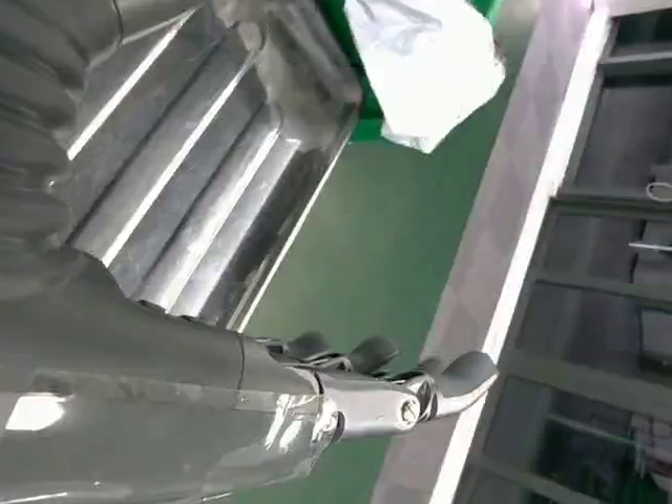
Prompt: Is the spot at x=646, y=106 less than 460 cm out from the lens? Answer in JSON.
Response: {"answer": true}

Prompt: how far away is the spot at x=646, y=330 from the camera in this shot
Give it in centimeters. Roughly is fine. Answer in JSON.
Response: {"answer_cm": 235}

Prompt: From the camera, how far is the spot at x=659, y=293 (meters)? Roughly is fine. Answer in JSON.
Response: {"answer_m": 2.34}

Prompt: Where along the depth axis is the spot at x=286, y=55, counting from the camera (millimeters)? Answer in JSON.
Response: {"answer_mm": 308}

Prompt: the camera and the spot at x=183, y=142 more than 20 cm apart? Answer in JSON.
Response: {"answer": true}

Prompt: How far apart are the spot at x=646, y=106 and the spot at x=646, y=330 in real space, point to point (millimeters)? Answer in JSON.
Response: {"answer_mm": 1510}

